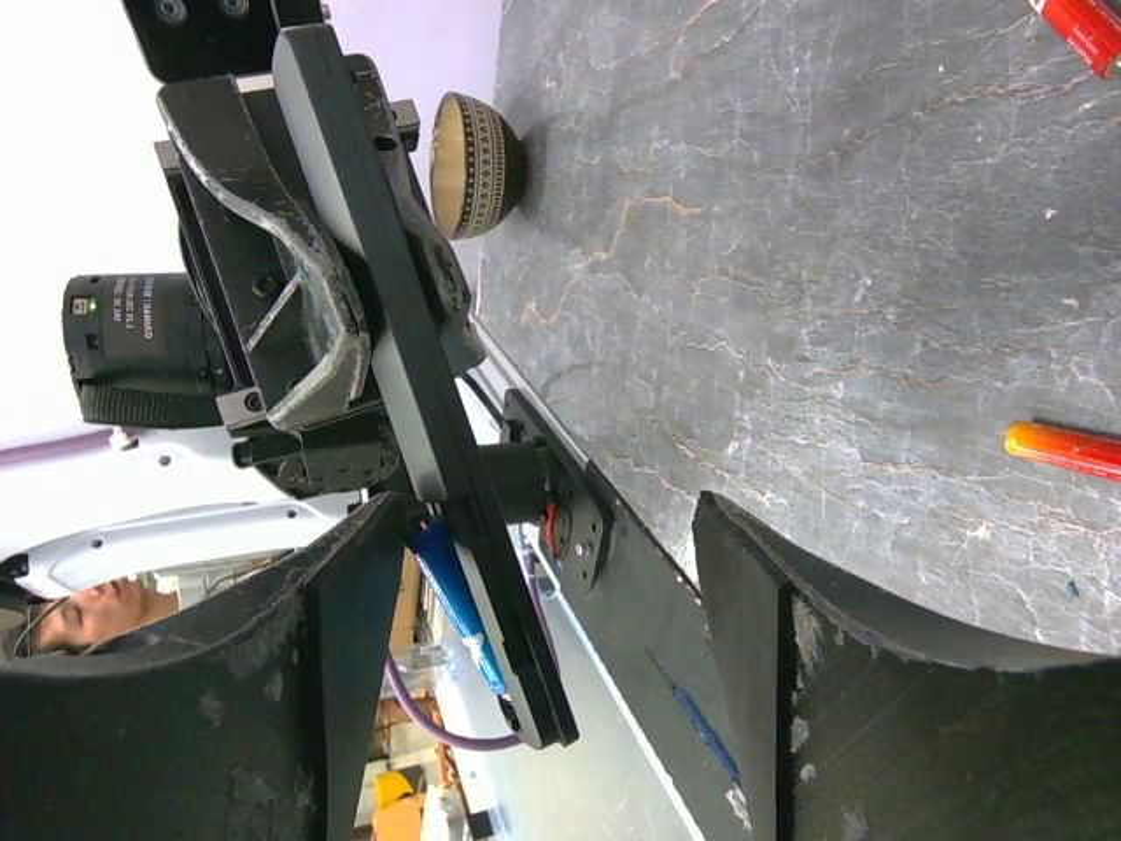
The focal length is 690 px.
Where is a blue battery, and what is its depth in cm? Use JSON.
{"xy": [433, 547], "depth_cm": 14.4}
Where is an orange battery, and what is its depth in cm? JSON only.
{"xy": [1060, 447], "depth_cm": 18.3}
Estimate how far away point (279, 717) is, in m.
0.08
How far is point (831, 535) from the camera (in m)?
0.27
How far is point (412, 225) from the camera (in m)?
0.14
